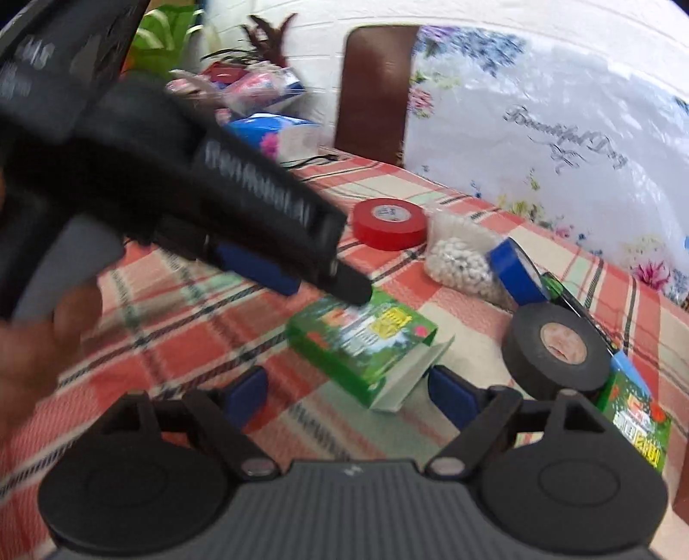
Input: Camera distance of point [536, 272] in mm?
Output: 211
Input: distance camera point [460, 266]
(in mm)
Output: 211
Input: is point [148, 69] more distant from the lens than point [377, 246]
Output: yes
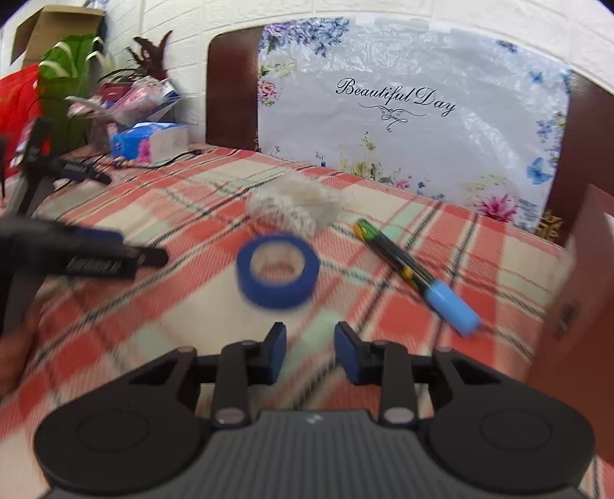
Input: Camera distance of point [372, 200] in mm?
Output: 314
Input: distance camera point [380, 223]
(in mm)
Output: 269
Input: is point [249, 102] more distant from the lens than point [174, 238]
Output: yes
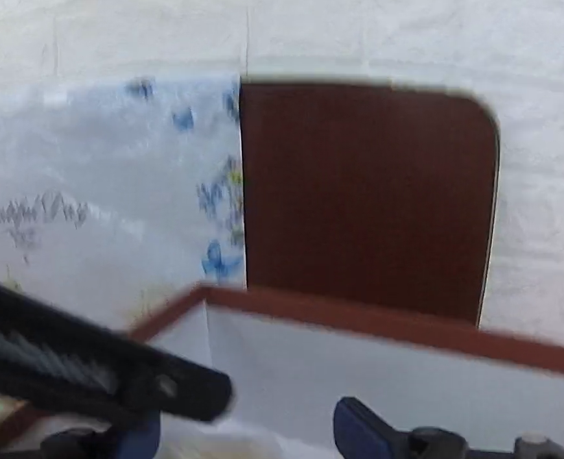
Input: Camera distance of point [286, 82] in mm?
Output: 389
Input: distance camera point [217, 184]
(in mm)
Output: 412
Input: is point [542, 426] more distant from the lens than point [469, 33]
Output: no
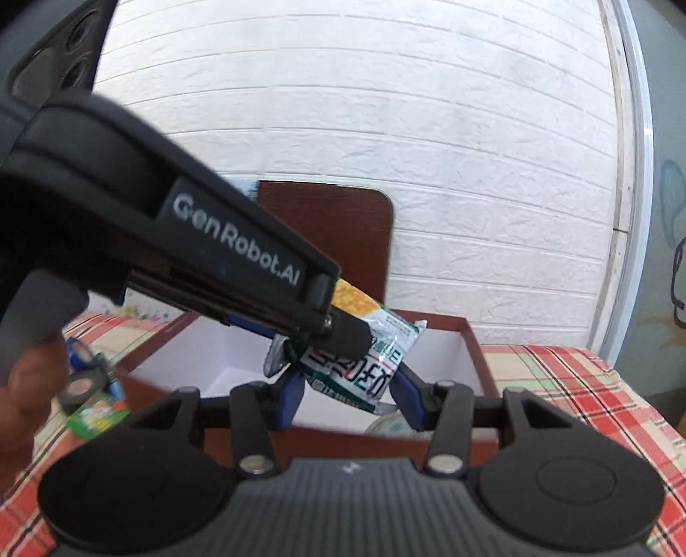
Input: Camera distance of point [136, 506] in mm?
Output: 35
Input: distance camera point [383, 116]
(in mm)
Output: 435
